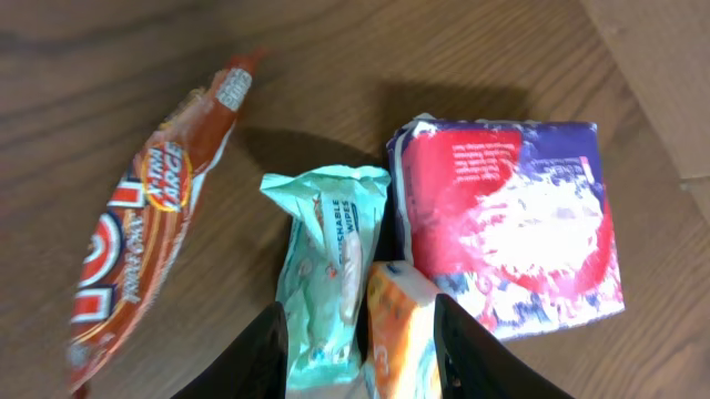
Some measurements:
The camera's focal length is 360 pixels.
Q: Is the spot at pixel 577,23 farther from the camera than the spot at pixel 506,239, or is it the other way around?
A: the spot at pixel 577,23
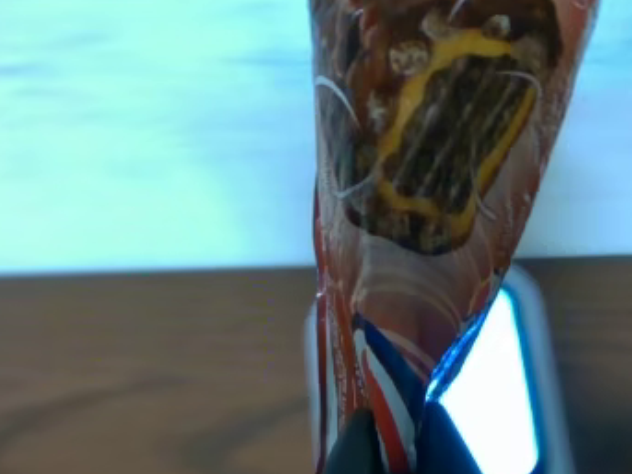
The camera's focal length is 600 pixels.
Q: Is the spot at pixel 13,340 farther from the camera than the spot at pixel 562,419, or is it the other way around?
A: the spot at pixel 13,340
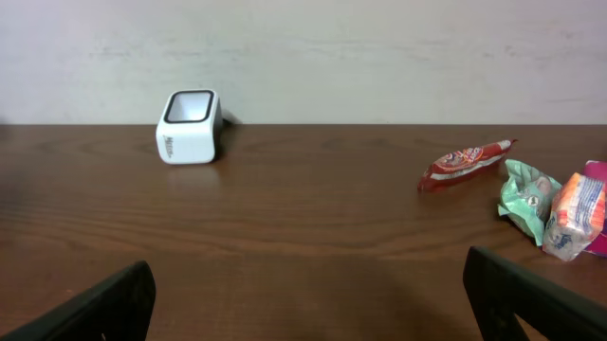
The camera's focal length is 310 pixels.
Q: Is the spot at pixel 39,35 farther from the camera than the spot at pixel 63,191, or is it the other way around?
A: the spot at pixel 39,35
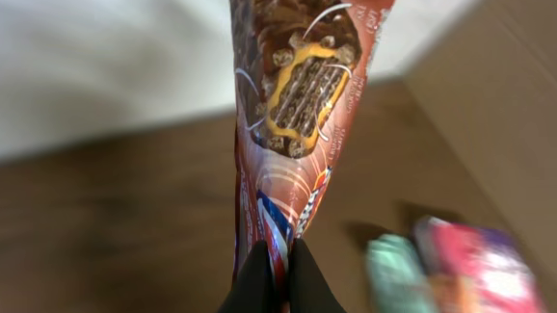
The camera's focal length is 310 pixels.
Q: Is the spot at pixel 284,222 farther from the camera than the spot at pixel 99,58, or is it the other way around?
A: the spot at pixel 99,58
